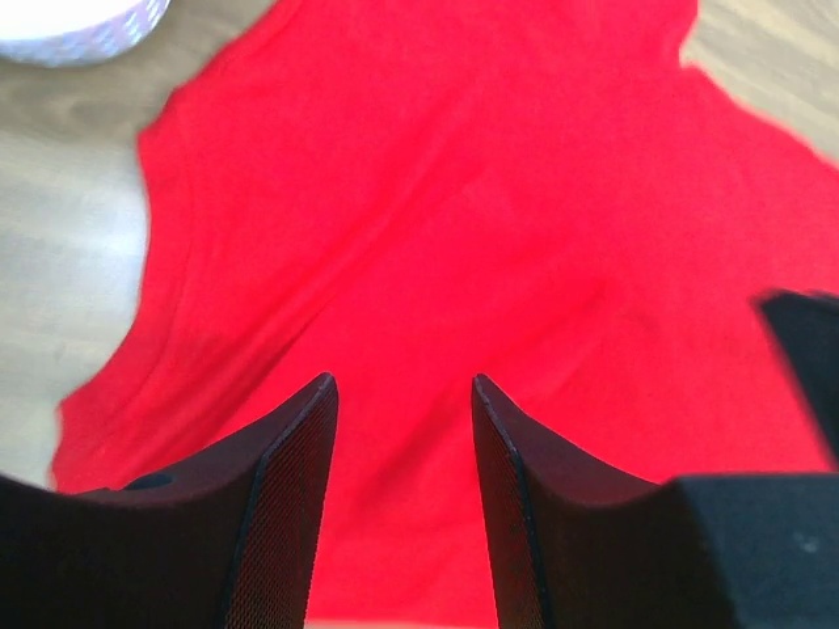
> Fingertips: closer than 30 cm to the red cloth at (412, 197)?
yes
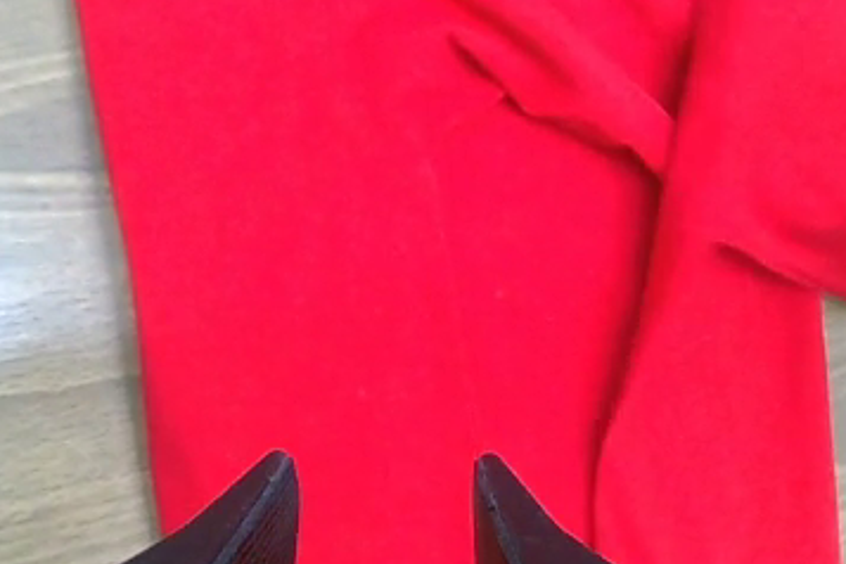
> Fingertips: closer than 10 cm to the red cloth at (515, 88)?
no
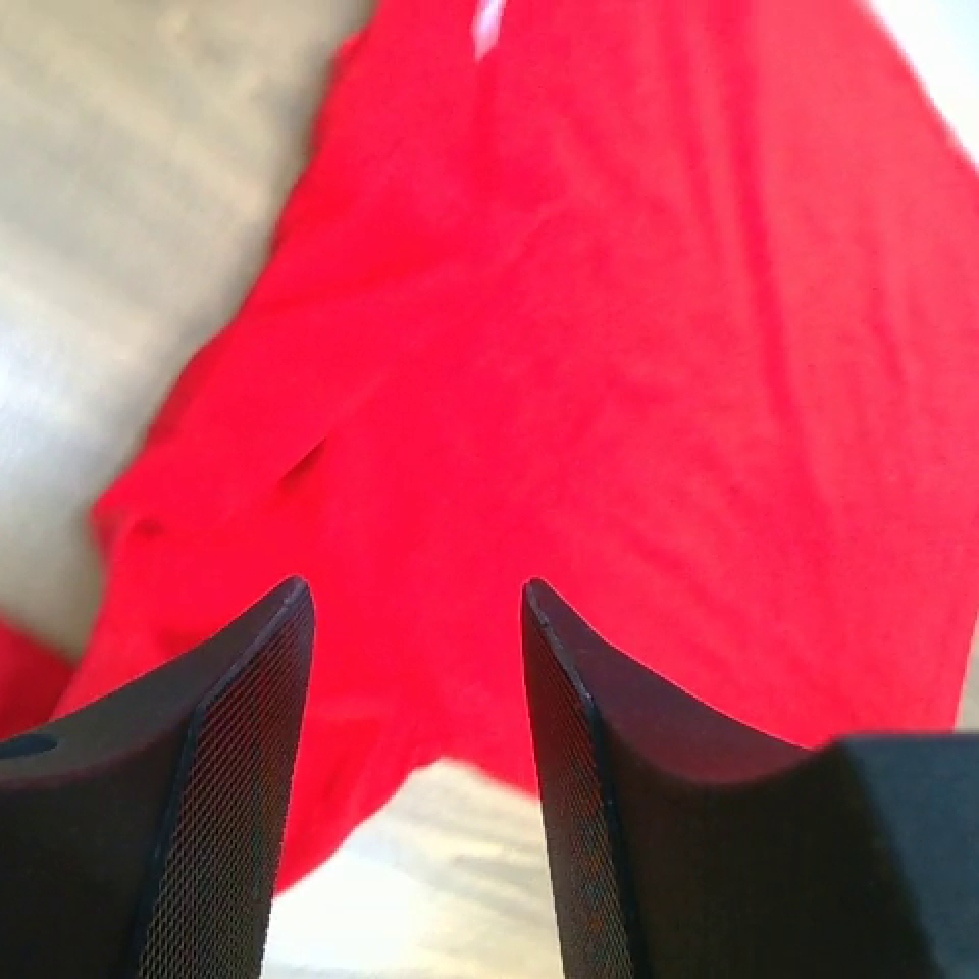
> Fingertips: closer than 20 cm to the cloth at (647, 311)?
no
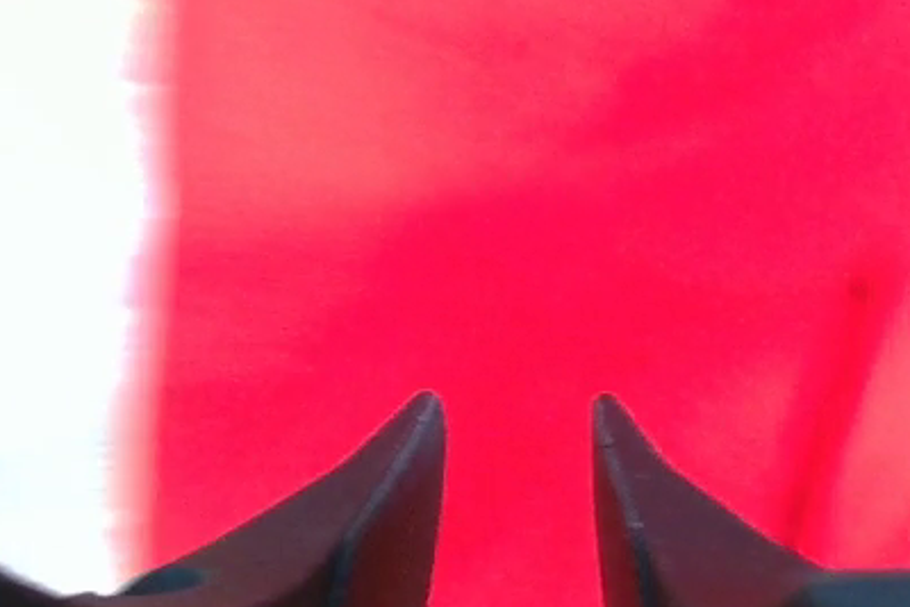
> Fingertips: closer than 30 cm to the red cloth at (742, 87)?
yes
